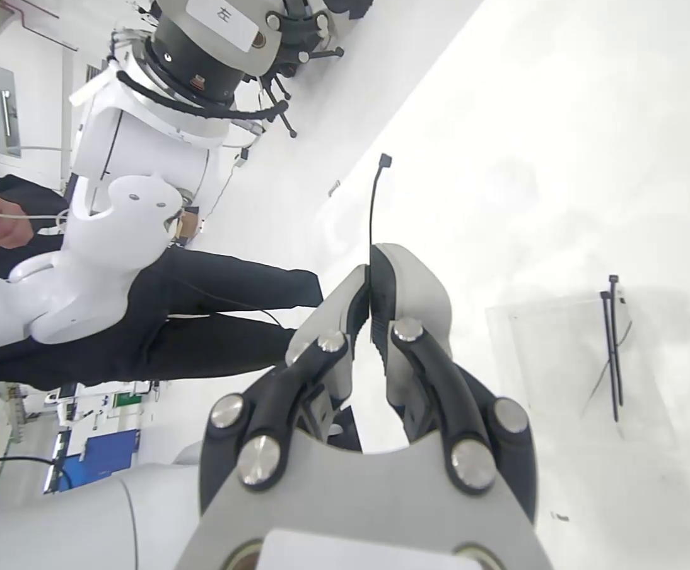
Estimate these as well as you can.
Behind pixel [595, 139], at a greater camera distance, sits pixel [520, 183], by 0.04 metres.
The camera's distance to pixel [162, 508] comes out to 0.33 metres.
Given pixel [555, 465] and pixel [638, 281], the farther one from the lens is pixel [555, 465].
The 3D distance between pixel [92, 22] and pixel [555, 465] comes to 7.25 metres.
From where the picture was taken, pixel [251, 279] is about 0.89 metres away.
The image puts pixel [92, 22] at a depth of 4.41 metres.
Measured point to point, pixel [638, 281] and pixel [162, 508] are 0.48 metres apart.
